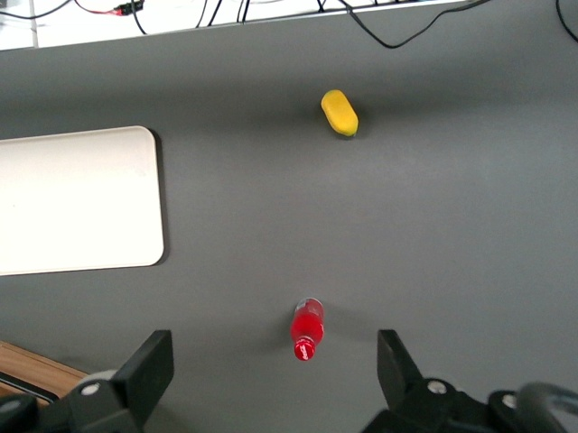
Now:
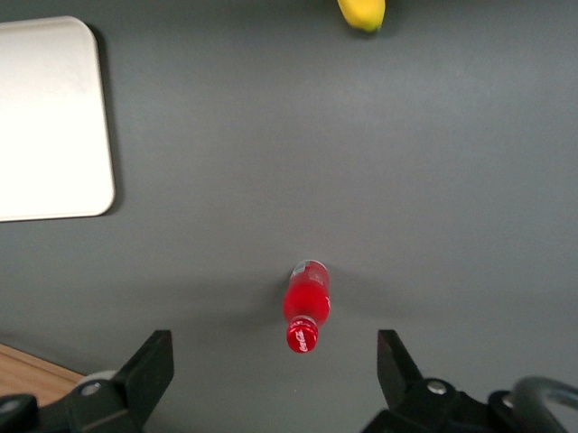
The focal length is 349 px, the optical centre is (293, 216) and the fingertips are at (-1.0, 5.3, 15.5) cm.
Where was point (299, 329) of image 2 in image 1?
[302, 344]
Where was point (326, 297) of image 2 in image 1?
[321, 324]
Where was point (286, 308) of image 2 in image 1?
[293, 331]
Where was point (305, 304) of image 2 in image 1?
[306, 328]
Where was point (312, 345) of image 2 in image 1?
[311, 355]
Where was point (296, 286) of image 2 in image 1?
[299, 316]
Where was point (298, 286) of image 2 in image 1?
[301, 316]
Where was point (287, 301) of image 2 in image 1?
[293, 326]
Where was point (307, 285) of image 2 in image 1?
[307, 315]
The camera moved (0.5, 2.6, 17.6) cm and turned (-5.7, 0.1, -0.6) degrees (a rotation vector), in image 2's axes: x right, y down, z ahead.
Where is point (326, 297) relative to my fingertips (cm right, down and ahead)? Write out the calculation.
Same point in image 1: (321, 324)
Lens distortion: small, but there's too little parallax to triangulate reliably
Depth by eye ≈ 38.8 cm
Right of the camera = (x - centre x) × depth / focal length = (326 - 293) × 38.8 / 349 = 3.7 cm
Down from the camera = (y - centre y) × depth / focal length = (297 - 216) × 38.8 / 349 = 9.0 cm
From the fingertips = (right, down, depth) - fingertips = (3.7, 9.0, 38.8) - (-1.0, 5.3, 15.5) = (4.7, 3.7, 23.3) cm
Between the fingers? no
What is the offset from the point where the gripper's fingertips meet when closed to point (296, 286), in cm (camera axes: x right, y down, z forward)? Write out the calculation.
Same point in image 1: (299, 316)
Lens distortion: small
Without the rotation = (299, 316) rotated by (5.7, -0.1, 0.6) degrees = (297, 279)
Shift in y = 279 - 286 = -7 px, too small to triangulate
Depth by eye ≈ 39.6 cm
Right of the camera = (x - centre x) × depth / focal length = (296 - 293) × 39.6 / 349 = 0.3 cm
Down from the camera = (y - centre y) × depth / focal length = (286 - 216) × 39.6 / 349 = 7.9 cm
From the fingertips = (right, down, depth) - fingertips = (0.3, 7.9, 39.6) - (-1.0, 5.3, 15.5) = (1.3, 2.6, 24.1) cm
Between the fingers? no
